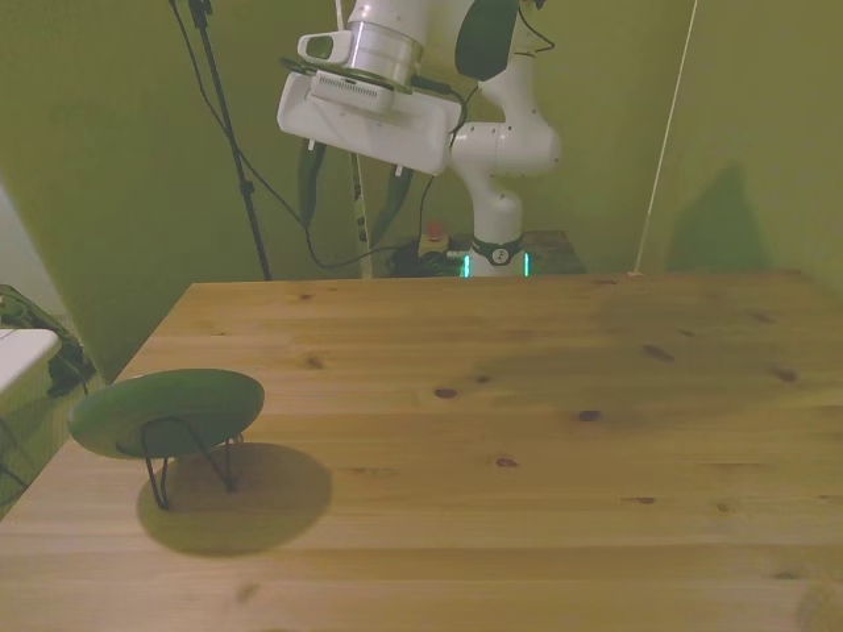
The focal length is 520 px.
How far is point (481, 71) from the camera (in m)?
0.61
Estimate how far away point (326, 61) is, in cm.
54.9
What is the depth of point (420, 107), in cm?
54.9
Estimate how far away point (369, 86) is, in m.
0.55
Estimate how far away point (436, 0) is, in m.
0.54
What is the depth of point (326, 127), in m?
0.58
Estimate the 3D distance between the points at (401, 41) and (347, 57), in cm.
5.8
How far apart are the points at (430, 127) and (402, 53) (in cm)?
7.7
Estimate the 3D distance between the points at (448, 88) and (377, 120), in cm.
8.3
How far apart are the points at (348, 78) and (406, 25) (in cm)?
8.3
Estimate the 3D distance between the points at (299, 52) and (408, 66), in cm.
12.1
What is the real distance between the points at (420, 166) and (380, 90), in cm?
8.9
